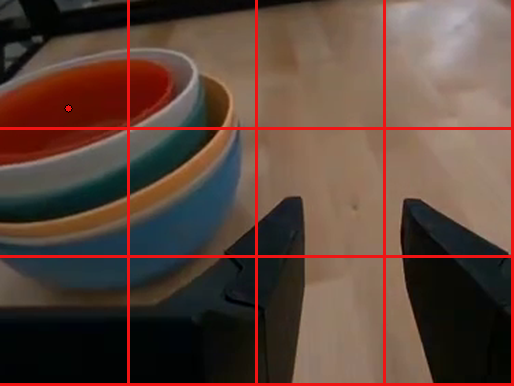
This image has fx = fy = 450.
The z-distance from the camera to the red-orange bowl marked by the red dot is 30.9 centimetres.
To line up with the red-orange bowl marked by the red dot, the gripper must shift left.
